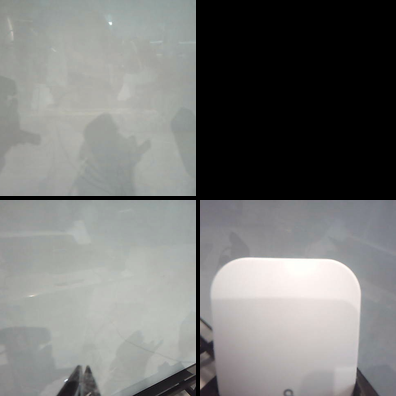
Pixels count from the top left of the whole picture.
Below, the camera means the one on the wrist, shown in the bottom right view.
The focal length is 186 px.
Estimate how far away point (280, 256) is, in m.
0.427
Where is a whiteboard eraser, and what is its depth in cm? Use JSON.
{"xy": [286, 326], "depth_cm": 7.6}
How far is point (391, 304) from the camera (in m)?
0.322
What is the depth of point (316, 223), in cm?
35.6
